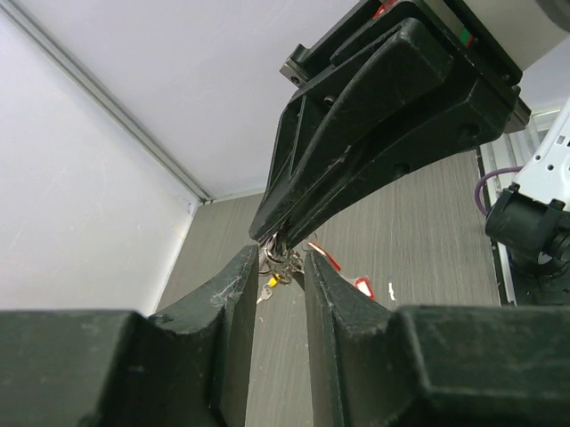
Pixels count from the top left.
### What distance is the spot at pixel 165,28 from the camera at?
~64.1 cm

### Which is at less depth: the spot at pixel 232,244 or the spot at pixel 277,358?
the spot at pixel 277,358

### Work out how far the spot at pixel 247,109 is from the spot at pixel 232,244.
~30.5 cm

